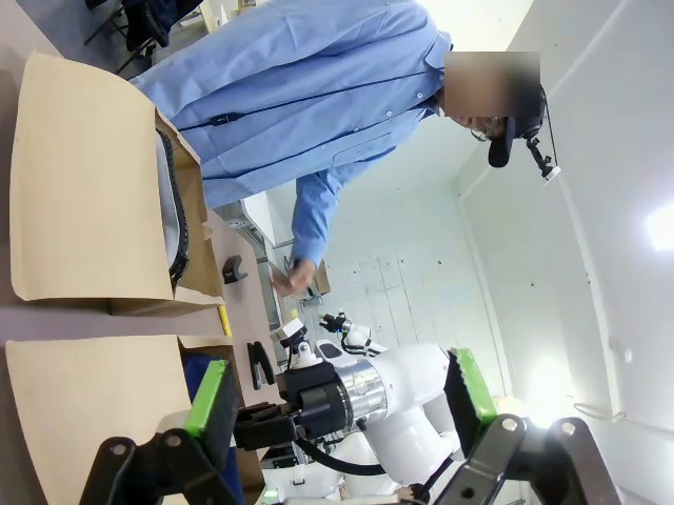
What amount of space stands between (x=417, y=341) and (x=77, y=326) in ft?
10.951

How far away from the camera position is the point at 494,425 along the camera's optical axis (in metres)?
0.090

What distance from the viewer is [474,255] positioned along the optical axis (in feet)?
11.564

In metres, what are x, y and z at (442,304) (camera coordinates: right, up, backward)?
(0.985, -0.433, -3.458)

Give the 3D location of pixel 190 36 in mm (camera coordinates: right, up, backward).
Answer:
(-1000, 1511, -2165)

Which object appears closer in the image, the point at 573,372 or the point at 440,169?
the point at 573,372

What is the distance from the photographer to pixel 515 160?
2492 millimetres

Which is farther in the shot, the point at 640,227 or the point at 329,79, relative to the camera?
the point at 640,227

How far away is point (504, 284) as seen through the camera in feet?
10.018

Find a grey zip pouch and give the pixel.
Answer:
(170, 216)

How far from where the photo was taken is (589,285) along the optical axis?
6.315ft

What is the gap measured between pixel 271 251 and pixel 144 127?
1763 millimetres

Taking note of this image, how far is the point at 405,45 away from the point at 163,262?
0.548 metres

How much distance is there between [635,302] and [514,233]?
4.191 feet

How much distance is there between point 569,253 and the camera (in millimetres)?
2106

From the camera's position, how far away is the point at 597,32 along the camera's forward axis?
1347mm

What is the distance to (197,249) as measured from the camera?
0.552 meters

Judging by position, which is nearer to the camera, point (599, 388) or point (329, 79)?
point (329, 79)
